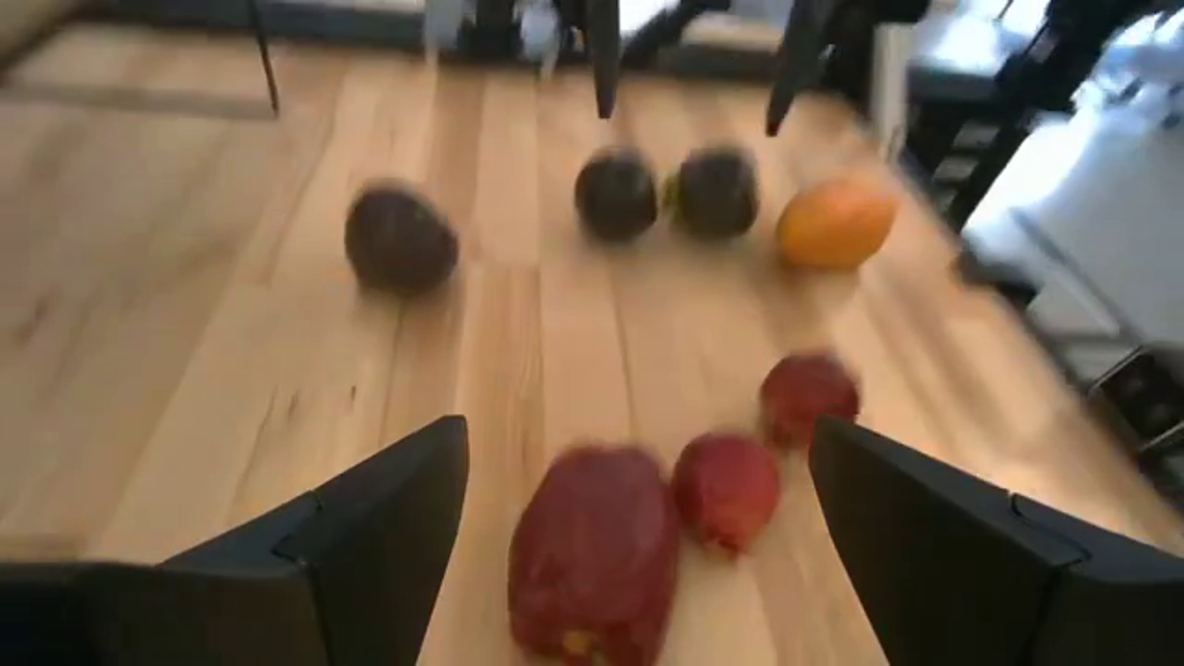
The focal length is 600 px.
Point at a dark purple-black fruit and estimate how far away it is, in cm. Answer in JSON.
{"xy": [400, 239], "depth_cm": 31.4}
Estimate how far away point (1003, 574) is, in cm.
6.4
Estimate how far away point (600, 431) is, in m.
0.301
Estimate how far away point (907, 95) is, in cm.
63.7
